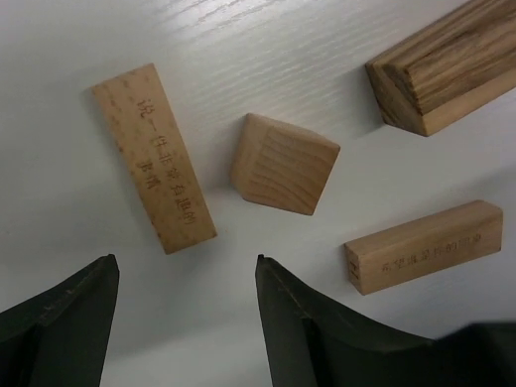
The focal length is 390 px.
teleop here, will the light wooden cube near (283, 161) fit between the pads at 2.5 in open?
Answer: Yes.
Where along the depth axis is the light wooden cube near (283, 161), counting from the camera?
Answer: Roughly 144 mm.
